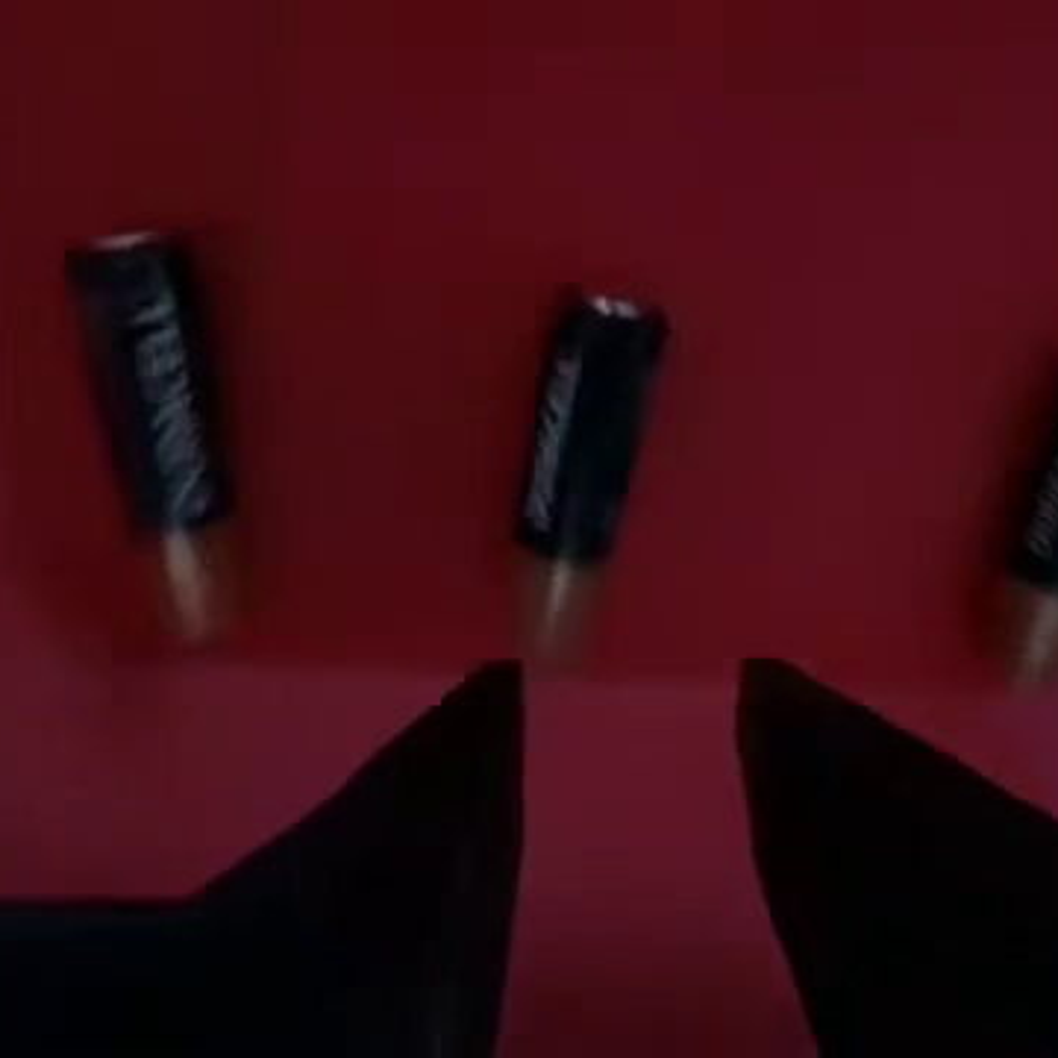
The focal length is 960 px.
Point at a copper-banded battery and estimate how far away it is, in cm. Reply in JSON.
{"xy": [133, 268], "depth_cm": 10.9}
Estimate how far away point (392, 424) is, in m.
0.131
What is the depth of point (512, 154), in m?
0.118
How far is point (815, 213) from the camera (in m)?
0.126
